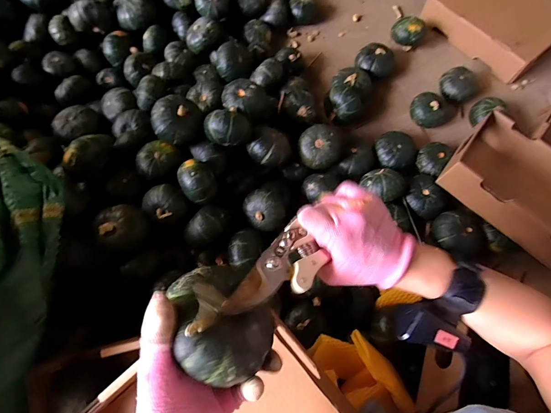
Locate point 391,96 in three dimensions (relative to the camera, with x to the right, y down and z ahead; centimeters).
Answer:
(28.2, -26.6, 74.3)

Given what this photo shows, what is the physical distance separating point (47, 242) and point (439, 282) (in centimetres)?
51.6

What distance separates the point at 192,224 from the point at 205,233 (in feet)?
0.093

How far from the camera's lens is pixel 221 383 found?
9.28 inches

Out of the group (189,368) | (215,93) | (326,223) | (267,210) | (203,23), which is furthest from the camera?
(203,23)

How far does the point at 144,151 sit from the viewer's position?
0.555m

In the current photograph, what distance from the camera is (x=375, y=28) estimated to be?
79.4cm

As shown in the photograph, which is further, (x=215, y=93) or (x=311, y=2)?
(x=311, y=2)

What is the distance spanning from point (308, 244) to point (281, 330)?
0.124 metres

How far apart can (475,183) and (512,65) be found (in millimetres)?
382

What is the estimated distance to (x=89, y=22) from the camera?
694 mm

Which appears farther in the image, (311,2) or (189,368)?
(311,2)

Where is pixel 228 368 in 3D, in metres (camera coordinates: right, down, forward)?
(-0.035, 0.122, 0.233)

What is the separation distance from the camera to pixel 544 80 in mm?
683

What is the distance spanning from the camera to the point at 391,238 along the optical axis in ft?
0.966

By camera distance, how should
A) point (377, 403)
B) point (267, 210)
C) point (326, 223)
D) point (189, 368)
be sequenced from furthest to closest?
point (267, 210) → point (377, 403) → point (326, 223) → point (189, 368)

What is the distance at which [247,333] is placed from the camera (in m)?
0.250

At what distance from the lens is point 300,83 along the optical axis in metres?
0.697

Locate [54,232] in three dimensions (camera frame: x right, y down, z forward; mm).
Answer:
(-325, 38, 468)

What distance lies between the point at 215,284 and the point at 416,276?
19.0 cm

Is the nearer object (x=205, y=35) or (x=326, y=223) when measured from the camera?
(x=326, y=223)

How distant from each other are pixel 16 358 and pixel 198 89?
52.6 centimetres

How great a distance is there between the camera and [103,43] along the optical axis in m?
0.718
